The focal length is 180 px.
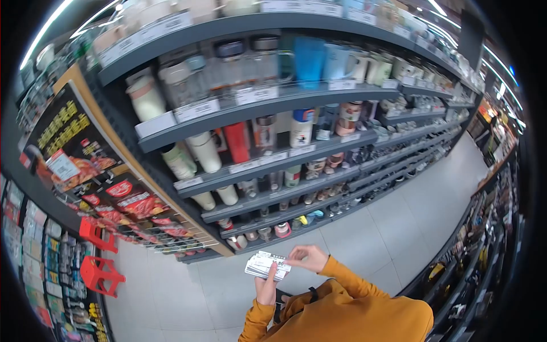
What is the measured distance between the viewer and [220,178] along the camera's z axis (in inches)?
23.36

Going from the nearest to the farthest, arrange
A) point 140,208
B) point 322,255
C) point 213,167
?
point 322,255 → point 140,208 → point 213,167

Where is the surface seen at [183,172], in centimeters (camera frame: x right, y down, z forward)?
(-26.8, -0.7, 54.4)

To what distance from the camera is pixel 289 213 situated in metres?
1.140

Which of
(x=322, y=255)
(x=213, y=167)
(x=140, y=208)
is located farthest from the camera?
(x=213, y=167)

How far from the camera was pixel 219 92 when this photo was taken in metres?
0.431

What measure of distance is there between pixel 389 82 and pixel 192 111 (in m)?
0.655

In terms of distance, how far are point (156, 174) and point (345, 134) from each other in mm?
702

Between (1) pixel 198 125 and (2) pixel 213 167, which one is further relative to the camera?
(2) pixel 213 167

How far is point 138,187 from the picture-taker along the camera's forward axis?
395 millimetres

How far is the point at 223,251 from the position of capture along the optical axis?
1310mm

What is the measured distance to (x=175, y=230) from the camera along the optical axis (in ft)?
2.025

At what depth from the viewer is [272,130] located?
592 millimetres

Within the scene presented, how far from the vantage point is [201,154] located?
547 millimetres

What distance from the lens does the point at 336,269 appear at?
1.196 ft

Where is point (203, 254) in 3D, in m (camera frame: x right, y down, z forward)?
(-0.532, 0.701, 1.356)

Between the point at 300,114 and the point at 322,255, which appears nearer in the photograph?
the point at 322,255

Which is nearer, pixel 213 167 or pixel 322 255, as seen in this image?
pixel 322 255

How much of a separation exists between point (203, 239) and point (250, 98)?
85.4 centimetres

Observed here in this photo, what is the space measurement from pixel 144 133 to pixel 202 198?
445mm

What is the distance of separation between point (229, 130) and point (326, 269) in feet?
1.519

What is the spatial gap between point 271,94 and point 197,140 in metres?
0.260

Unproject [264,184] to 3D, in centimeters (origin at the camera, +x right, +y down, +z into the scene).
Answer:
(0.4, 5.2, 90.8)
